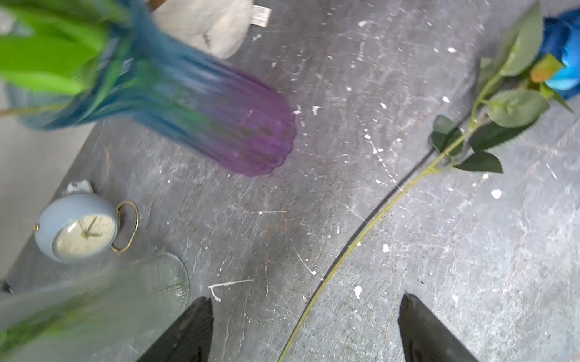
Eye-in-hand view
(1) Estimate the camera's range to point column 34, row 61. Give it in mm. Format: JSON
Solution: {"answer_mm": 151}
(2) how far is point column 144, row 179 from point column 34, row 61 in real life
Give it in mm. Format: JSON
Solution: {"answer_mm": 295}
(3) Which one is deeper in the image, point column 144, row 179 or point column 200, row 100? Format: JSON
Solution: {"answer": "point column 144, row 179"}
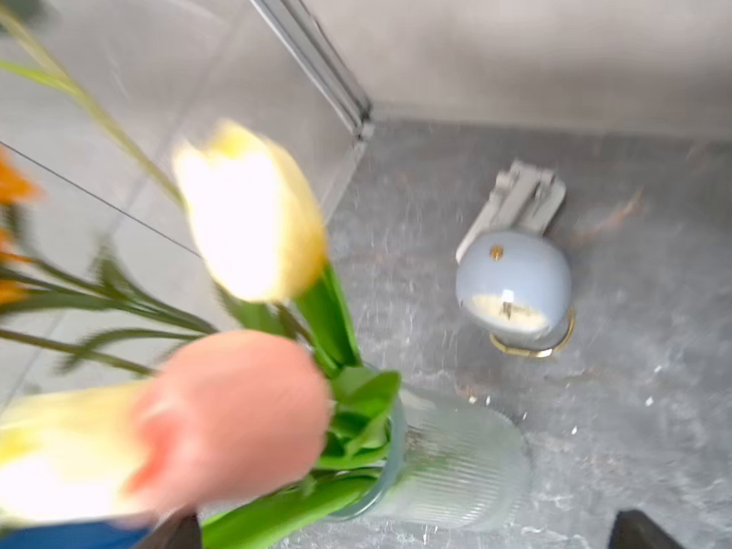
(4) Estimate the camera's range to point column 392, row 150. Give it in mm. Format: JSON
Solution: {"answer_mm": 556}
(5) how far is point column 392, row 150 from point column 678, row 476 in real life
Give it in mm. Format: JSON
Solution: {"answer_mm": 434}
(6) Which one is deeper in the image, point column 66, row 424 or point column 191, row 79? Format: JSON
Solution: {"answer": "point column 191, row 79"}
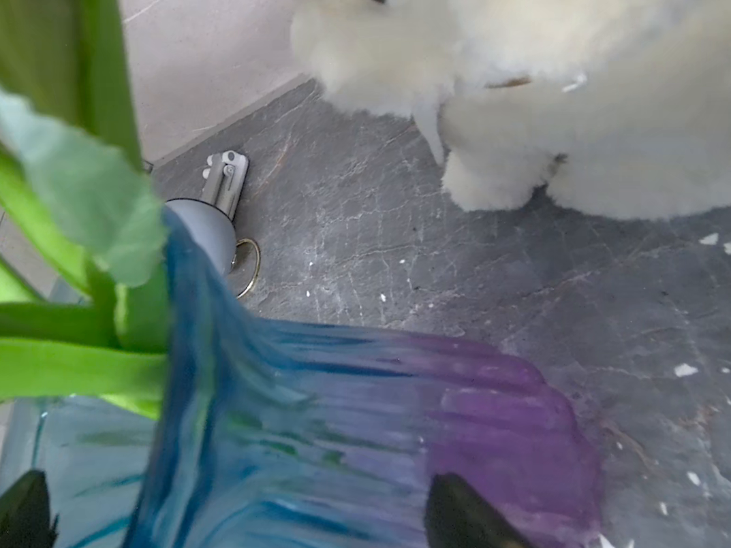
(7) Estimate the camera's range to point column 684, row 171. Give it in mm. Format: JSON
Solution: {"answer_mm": 212}
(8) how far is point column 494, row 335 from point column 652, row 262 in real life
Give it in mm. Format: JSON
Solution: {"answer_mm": 77}
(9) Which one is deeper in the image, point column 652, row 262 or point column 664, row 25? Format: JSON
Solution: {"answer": "point column 652, row 262"}
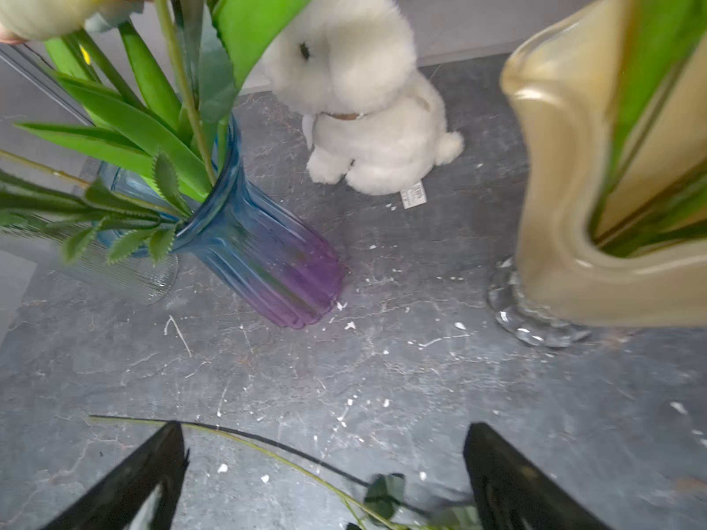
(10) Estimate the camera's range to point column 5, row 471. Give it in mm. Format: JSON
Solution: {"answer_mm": 364}
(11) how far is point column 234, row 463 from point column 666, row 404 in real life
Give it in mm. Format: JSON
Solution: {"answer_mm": 389}
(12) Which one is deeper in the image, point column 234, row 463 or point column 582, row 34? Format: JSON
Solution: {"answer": "point column 234, row 463"}
